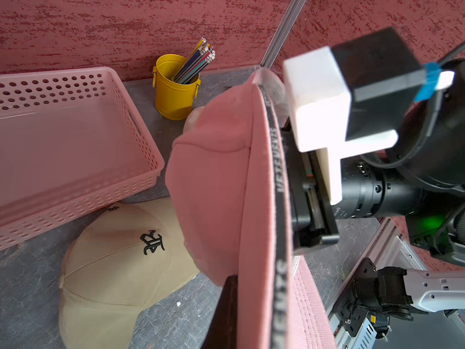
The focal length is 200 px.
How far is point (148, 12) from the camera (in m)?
0.440
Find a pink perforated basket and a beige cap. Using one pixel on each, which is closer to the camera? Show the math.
Pink perforated basket: at (62, 150), depth ≈ 38.9 cm
Beige cap: at (128, 262), depth ≈ 28.8 cm
Compare the depths: 28.8 < 38.9
Closer: beige cap
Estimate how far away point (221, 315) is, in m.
0.064
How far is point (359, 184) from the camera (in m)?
0.158
